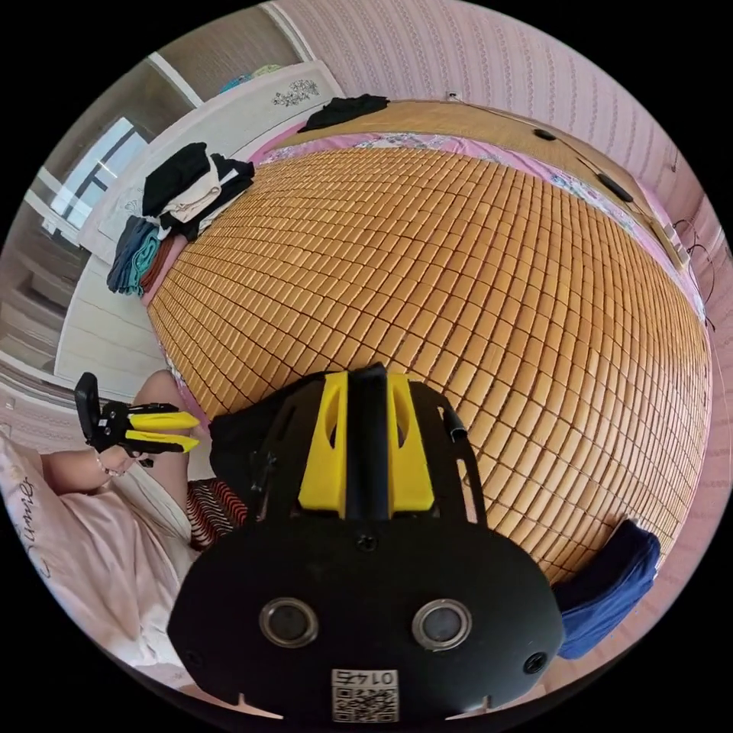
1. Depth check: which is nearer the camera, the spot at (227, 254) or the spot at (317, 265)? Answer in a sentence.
Between the spot at (227, 254) and the spot at (317, 265), the one more in the foreground is the spot at (317, 265).
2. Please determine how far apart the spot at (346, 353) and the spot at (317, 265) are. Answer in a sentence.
The real-world distance between the spot at (346, 353) and the spot at (317, 265) is approximately 17.7 cm.
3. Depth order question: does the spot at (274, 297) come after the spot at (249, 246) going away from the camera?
no
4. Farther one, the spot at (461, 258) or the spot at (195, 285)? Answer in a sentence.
Between the spot at (461, 258) and the spot at (195, 285), the greater distance from the camera belongs to the spot at (195, 285).
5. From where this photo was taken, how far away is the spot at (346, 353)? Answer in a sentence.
Measured from the camera, the spot at (346, 353) is 27.2 cm away.
